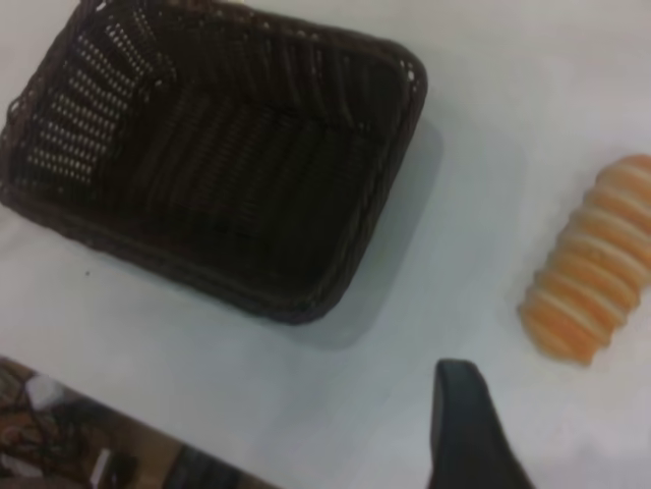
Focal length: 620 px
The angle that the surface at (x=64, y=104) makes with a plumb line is 8°.
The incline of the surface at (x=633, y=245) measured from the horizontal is 17°.
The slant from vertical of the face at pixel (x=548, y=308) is 63°.
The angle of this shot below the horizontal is 65°.
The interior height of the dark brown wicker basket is 9.7 cm.
